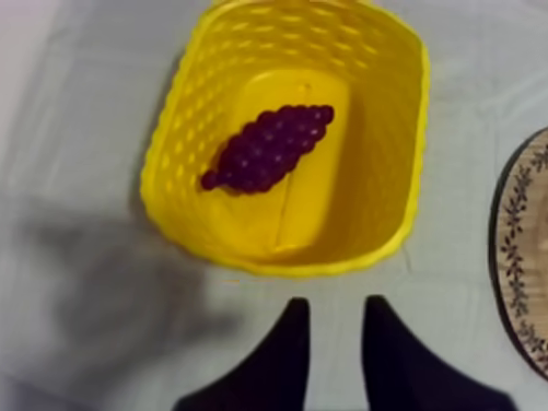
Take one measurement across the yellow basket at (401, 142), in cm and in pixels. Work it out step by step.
Physical size ~ 19.7 cm
Edges: (158, 124), (422, 148)
Size in pixels = sqrt((422 - 158)**2 + (148 - 124)**2) = 265 px
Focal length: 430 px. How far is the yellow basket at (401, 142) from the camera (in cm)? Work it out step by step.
Depth = focal length * physical size / size in pixels = 430 * 19.7 / 265 = 32.0 cm
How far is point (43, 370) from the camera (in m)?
0.334
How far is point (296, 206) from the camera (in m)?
0.399
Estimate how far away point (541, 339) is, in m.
0.382
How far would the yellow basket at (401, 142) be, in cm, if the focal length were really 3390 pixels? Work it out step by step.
Depth = focal length * physical size / size in pixels = 3390 * 19.7 / 265 = 252.0 cm
